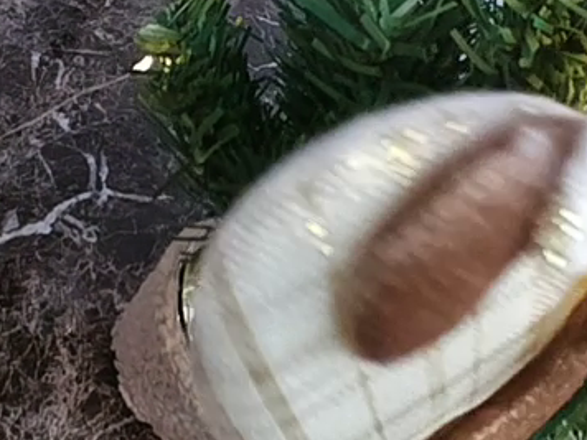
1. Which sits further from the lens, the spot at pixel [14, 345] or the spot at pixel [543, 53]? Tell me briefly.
The spot at pixel [14, 345].
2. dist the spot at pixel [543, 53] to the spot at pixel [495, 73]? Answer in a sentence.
My estimate is 0.012 meters.
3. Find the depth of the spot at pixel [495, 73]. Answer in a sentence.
The camera is 0.118 meters from the spot at pixel [495, 73].
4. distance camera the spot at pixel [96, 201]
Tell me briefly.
About 0.287 meters from the camera.
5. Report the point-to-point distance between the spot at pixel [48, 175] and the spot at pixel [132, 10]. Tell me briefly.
Estimated: 0.174 meters.
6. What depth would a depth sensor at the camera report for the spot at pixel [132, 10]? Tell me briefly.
Looks like 0.388 meters.
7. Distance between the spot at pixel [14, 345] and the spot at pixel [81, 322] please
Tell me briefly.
0.037 meters or so.
